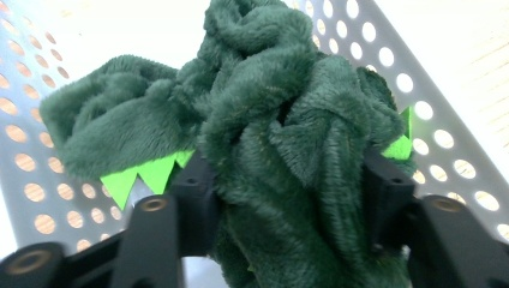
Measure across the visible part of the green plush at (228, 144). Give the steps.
Real size: about 13.0 cm
Opposite edges: (55, 144), (389, 144)
Apparent size = 389 - 55 = 334 px
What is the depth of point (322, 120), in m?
0.081
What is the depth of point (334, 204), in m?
0.079
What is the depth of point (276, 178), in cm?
8.1
